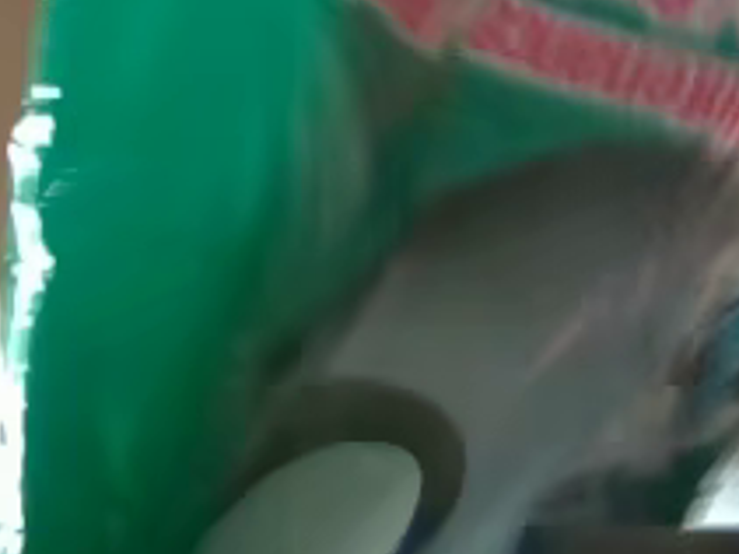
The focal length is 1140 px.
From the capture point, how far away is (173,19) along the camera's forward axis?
3.35 inches

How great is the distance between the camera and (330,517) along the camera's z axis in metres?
0.109

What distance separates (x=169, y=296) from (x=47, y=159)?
0.016 metres

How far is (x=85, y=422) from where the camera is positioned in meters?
0.088

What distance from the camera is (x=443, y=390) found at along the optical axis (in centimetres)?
11.8

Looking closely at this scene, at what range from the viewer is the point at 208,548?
102 mm

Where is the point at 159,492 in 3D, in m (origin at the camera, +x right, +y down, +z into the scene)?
(-0.018, 0.018, 0.095)

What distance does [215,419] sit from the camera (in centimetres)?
9.8

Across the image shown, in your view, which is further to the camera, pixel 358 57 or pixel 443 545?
pixel 443 545

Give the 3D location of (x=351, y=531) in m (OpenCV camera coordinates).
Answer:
(-0.002, 0.024, 0.111)

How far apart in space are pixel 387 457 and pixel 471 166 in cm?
2.9

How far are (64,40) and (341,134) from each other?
0.027 metres

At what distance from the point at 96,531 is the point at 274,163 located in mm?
33

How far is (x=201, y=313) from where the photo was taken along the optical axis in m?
0.093

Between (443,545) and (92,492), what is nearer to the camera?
(92,492)

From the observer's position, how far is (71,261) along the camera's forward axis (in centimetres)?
8.4

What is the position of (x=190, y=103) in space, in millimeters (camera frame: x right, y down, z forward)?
(-14, -13, 88)

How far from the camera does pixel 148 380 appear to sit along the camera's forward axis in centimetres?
9.1

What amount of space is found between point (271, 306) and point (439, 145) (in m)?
0.024
